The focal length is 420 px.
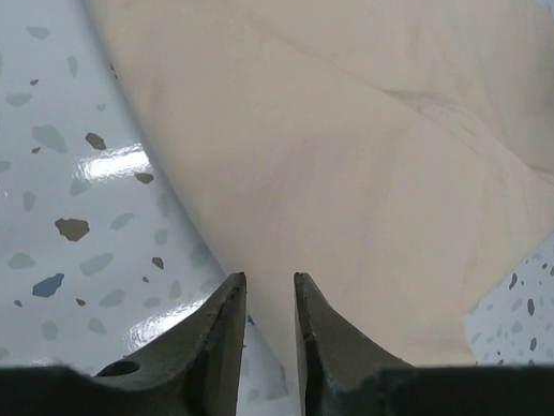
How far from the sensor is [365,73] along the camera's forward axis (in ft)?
1.186

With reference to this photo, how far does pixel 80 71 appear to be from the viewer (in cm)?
27.1

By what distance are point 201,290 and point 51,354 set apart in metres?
0.102

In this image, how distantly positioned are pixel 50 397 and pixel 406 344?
33.0 centimetres

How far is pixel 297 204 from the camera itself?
11.84 inches

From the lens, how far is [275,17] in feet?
1.060

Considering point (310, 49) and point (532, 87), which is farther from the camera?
point (532, 87)

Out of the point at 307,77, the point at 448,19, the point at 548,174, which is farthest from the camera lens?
the point at 548,174

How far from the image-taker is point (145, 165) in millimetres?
289

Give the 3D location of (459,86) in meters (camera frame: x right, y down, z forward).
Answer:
(0.183, -0.122, 0.410)

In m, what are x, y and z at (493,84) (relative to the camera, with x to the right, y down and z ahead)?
(0.231, -0.132, 0.434)

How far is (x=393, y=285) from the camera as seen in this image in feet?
1.053

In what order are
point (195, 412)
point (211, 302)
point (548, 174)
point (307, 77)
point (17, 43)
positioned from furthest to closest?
1. point (548, 174)
2. point (307, 77)
3. point (17, 43)
4. point (211, 302)
5. point (195, 412)

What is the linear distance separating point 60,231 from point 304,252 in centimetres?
16.1

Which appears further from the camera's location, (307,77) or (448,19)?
(448,19)

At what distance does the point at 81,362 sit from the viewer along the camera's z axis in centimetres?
27.4

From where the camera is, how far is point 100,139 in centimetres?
27.7

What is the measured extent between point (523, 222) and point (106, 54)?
39.2cm

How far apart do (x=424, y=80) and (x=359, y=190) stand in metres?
0.153

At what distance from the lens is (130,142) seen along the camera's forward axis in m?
0.284

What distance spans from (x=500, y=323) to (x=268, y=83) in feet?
1.205

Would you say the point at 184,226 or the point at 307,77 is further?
the point at 307,77

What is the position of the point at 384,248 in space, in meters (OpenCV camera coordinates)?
(0.083, 0.031, 0.319)
